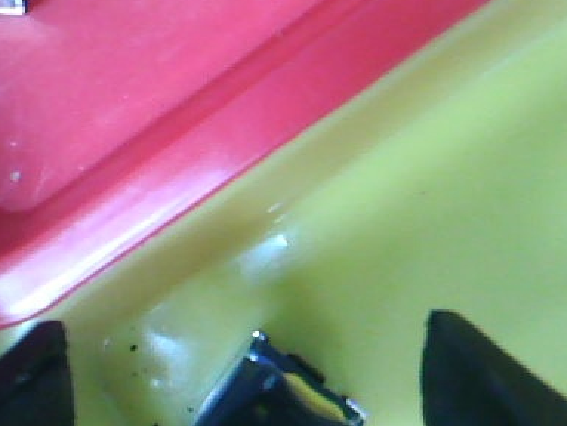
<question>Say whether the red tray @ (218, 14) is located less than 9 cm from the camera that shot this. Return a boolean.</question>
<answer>False</answer>
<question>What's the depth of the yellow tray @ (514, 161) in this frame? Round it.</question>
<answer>It's 17 cm away.</answer>
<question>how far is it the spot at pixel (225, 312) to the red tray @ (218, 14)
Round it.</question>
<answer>Close to 7 cm.</answer>
